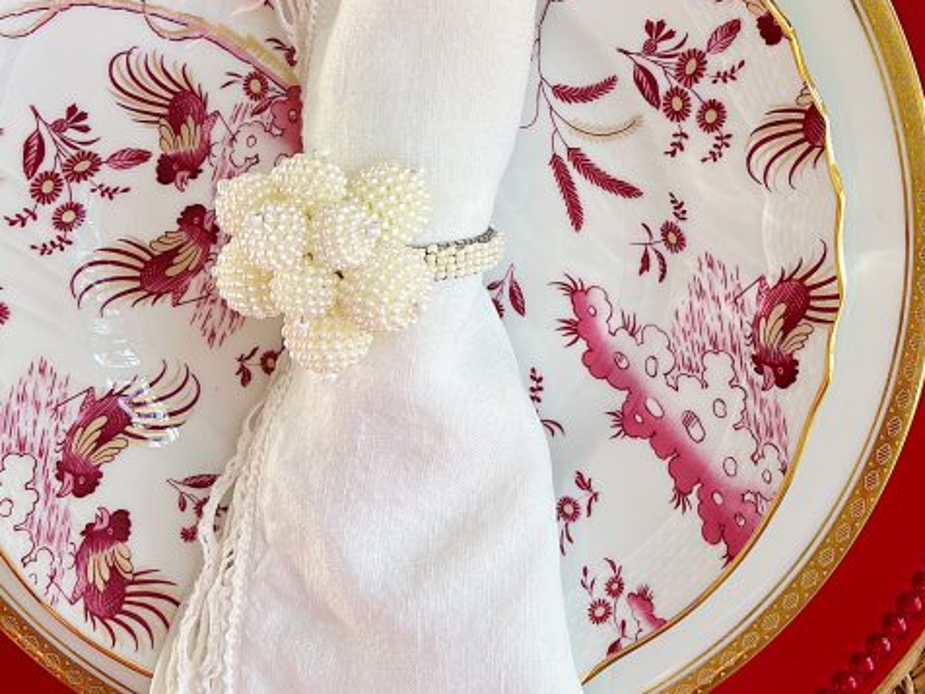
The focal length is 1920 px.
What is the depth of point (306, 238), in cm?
44.7
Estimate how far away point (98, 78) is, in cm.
49.3
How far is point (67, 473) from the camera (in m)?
0.486
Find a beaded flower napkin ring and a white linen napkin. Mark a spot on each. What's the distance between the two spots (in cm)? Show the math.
Beaded flower napkin ring: pixel (335, 255), depth: about 44.5 cm
White linen napkin: pixel (428, 446), depth: about 46.6 cm
Gap in the image plane: about 5.2 cm
Depth gap = 46.6 - 44.5 = 2.1 cm
Total distance = sqrt(gap in the image plane^2 + depth gap^2) = sqrt(5.2^2 + 2.1^2) = 5.6 cm
